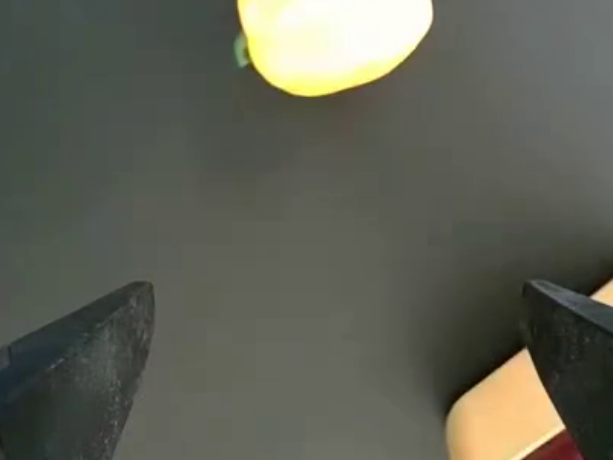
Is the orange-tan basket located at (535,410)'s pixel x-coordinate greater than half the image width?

yes

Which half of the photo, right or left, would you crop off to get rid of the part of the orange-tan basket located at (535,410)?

right

